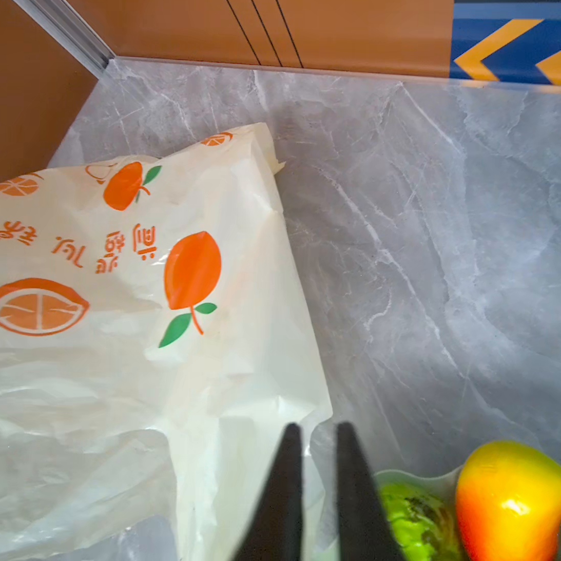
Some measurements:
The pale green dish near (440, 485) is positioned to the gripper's right.
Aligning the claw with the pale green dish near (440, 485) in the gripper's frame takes 2.9 inches right and 5.3 inches down.
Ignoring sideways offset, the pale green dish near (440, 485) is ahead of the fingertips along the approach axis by 2.6 inches.
